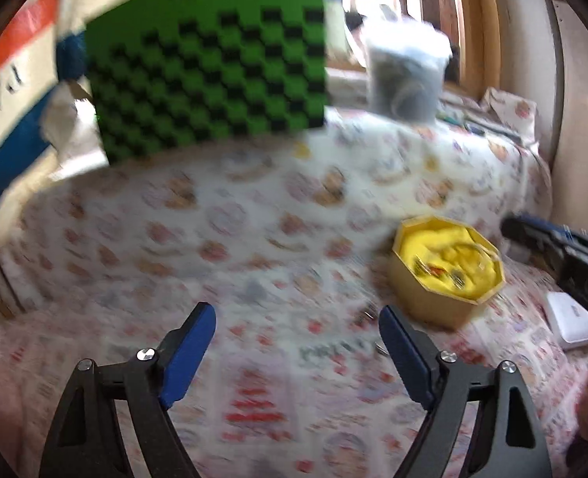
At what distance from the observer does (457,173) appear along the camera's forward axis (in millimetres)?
203

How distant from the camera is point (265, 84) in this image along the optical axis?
129mm

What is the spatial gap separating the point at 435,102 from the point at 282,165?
16.9 cm

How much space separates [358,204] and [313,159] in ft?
0.21

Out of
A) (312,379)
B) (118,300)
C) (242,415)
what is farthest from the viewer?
(118,300)

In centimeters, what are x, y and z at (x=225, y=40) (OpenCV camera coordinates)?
(-4.2, -12.1, 10.5)

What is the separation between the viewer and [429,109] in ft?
0.60

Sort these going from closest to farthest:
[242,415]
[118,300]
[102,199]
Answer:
[242,415] → [102,199] → [118,300]

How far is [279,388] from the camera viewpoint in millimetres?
146

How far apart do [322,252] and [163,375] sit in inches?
8.01

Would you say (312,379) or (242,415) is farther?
(312,379)

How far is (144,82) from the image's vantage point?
4.33 inches

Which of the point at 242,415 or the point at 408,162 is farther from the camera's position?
the point at 408,162

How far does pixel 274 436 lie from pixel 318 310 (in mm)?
113

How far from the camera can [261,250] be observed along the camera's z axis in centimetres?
24.0

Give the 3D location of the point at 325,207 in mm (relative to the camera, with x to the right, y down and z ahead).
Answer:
(29, -29, 216)

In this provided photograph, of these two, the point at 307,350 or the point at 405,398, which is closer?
the point at 405,398

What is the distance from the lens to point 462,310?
0.507ft

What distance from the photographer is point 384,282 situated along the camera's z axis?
0.23 metres

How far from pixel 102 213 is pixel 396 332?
259 mm

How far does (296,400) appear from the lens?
0.455 feet

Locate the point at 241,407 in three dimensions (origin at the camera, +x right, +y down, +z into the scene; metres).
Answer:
(-0.036, 0.116, 0.133)

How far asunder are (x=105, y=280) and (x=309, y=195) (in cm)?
26.7
